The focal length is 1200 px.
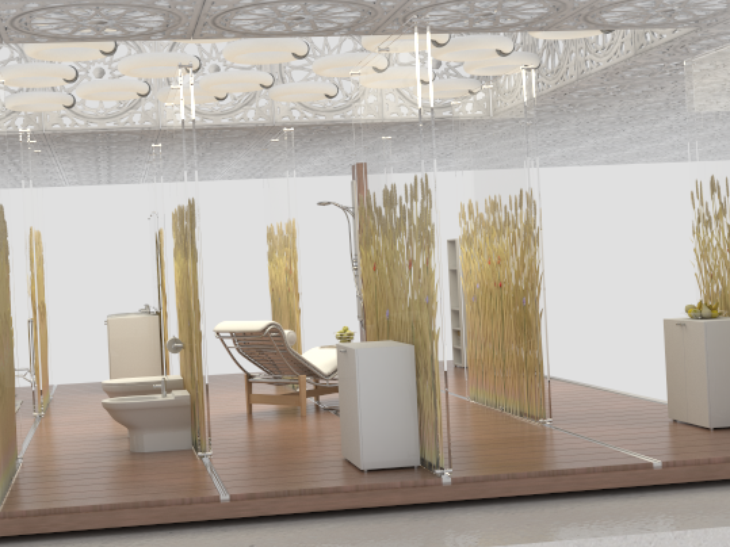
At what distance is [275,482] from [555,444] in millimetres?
2013

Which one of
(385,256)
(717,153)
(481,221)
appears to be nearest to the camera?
(385,256)

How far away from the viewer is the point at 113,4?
684 centimetres

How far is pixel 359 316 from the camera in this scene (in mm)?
13882

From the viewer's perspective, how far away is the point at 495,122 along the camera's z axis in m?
9.41

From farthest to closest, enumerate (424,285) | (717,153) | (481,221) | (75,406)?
(75,406)
(481,221)
(717,153)
(424,285)

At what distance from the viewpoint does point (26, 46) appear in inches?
359

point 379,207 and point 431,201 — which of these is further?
point 379,207

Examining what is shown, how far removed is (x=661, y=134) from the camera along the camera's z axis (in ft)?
54.4

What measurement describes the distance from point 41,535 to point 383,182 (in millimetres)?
3037

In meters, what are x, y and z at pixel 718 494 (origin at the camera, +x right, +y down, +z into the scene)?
(1.96, 1.24, 6.87)

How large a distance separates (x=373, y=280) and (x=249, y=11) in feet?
6.62

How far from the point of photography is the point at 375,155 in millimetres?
7903

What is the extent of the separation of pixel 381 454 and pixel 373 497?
476 mm

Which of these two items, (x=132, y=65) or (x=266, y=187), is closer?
(x=132, y=65)

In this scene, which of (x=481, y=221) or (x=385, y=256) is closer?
(x=385, y=256)

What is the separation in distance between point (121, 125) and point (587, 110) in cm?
506

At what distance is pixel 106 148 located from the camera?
46.8 ft

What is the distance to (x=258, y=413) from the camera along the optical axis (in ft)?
33.6

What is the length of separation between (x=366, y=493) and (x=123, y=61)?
5.07 meters

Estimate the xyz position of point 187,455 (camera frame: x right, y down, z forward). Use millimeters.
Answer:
(-1192, 1224, 8008)

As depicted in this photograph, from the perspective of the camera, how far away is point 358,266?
45.4ft

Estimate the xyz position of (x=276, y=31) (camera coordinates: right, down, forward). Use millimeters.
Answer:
(-585, -1603, 7936)
